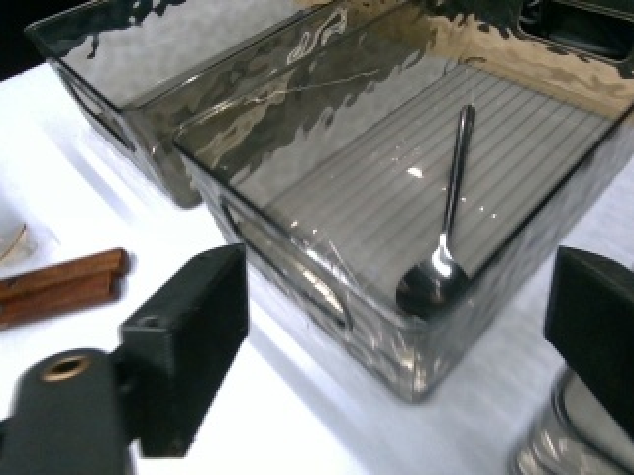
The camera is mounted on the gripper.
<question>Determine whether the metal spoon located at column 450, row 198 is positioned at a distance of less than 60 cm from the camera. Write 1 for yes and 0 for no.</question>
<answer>1</answer>
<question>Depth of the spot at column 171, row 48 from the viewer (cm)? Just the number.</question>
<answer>37.4</answer>
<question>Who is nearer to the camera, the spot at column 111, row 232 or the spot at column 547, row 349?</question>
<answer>spot at column 547, row 349</answer>
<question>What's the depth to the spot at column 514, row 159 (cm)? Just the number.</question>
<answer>26.7</answer>
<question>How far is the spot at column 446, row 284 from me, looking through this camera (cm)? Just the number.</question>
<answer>20.8</answer>
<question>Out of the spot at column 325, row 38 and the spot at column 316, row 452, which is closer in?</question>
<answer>spot at column 316, row 452</answer>
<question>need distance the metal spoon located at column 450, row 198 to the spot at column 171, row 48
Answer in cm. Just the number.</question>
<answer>27.2</answer>
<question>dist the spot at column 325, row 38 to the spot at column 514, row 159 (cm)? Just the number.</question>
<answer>14.6</answer>
